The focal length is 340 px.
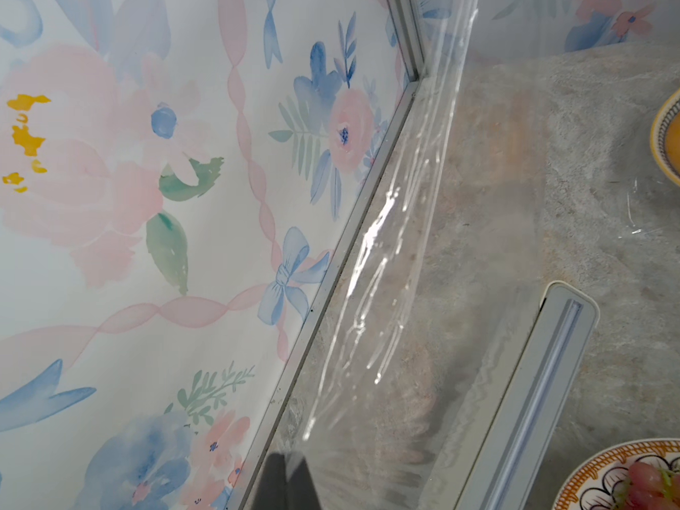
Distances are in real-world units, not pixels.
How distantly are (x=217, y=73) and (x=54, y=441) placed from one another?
388 millimetres

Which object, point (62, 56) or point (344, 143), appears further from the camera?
point (344, 143)

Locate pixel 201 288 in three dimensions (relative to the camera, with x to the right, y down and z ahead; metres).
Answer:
(-0.168, 0.038, 0.389)

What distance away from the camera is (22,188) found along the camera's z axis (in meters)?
0.24

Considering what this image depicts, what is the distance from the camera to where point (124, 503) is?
0.33 m

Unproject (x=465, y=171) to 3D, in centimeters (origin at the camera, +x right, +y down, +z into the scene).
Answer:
(18.6, -11.9, 57.4)

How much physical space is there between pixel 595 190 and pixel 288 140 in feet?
1.28

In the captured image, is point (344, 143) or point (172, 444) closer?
point (172, 444)

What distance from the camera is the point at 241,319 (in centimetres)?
44.7

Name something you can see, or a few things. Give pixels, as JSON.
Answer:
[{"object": "long narrow cream wrap box", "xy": [519, 437]}, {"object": "film", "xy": [413, 277]}]

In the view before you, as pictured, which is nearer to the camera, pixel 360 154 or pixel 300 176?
pixel 300 176

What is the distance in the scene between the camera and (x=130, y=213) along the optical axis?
0.31 meters

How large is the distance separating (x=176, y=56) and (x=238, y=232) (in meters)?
0.19

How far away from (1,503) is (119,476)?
0.334 ft

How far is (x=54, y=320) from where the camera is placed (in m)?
0.26

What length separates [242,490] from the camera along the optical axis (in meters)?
0.45

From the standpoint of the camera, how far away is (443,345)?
1.498ft

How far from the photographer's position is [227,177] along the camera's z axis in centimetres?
40.4
